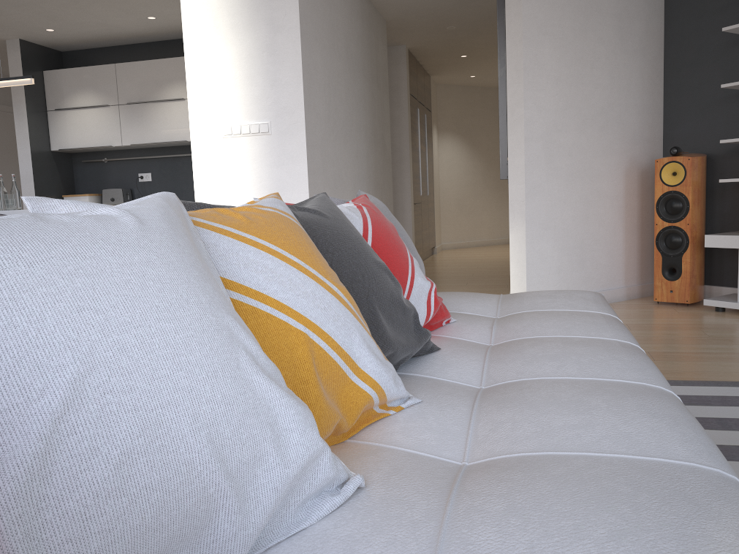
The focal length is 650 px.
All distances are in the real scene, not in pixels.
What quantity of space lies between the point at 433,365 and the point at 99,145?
595cm

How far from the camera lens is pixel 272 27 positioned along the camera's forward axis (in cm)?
381

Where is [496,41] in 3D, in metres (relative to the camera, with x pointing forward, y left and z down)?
(7.17, -1.41, -2.61)

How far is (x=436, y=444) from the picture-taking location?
1.06m

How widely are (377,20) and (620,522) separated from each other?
18.6 ft

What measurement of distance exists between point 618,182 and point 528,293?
2.58m

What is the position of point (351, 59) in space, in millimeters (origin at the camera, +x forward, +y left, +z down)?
(4883, 138, -1638)

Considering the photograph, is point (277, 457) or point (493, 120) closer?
point (277, 457)

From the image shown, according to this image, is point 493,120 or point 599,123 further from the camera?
point 493,120

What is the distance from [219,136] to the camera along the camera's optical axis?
3.97 meters

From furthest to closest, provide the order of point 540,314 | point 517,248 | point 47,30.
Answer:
point 47,30
point 517,248
point 540,314

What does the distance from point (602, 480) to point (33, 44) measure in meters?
7.13

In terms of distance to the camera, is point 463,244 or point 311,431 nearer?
point 311,431

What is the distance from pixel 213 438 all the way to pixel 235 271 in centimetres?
35

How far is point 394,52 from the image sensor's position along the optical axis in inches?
284

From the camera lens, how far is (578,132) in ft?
14.4

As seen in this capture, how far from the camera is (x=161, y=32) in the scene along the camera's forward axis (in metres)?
6.24

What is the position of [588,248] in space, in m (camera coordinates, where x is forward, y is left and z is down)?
(4.54, -1.54, -0.20)

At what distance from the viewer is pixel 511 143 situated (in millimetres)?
4239

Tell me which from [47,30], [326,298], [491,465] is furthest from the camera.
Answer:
[47,30]

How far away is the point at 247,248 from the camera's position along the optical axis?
999 millimetres

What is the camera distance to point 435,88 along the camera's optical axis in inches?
374

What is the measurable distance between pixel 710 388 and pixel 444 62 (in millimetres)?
6446
